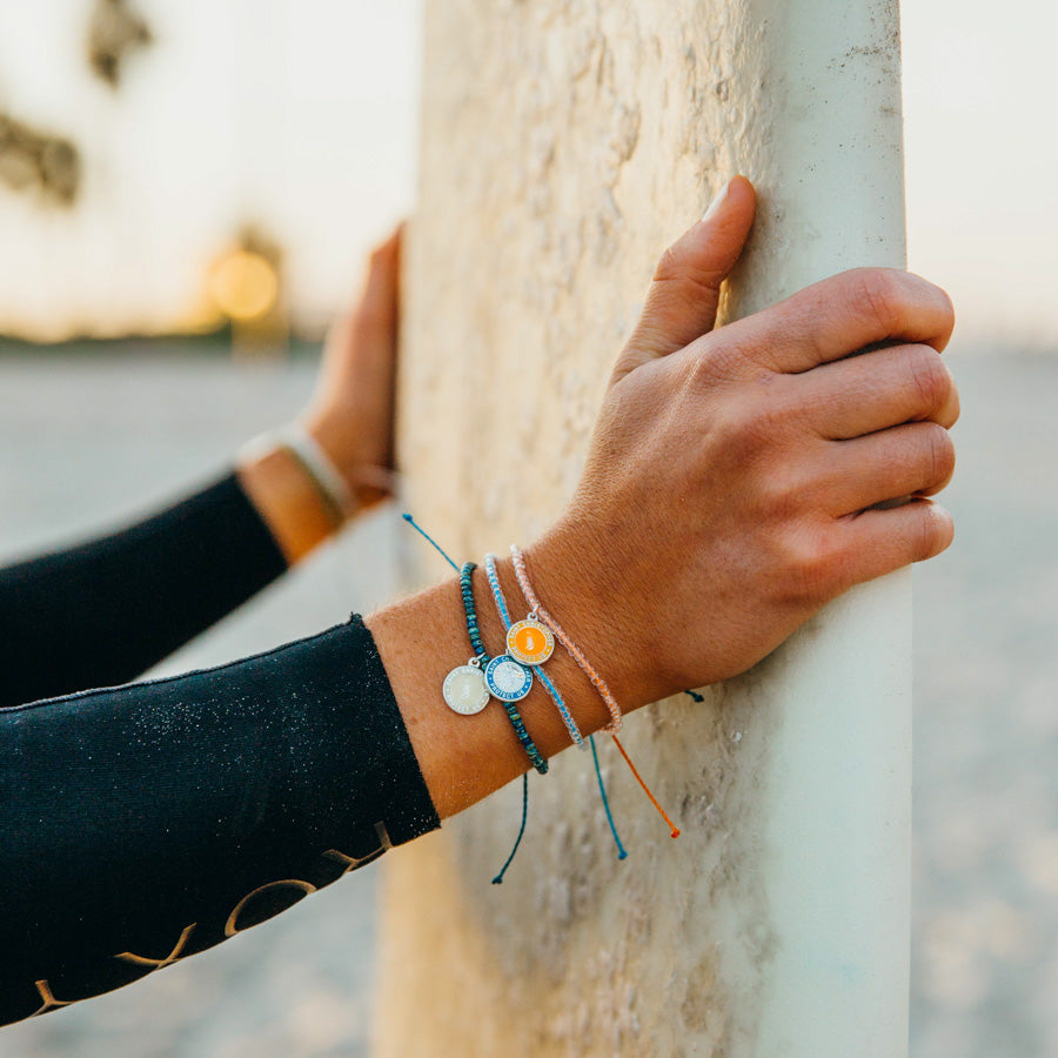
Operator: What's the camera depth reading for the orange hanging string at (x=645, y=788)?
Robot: 38.5 centimetres or so.
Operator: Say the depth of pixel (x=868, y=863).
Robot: Somewhere near 34.6 centimetres.
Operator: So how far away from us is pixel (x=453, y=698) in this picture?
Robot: Approximately 35.0 centimetres.
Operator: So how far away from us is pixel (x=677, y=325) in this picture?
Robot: I'd estimate 35.8 centimetres.
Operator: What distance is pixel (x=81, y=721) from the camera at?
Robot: That's 35.0 centimetres.
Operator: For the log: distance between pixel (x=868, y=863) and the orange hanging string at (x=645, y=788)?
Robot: approx 6.2 centimetres
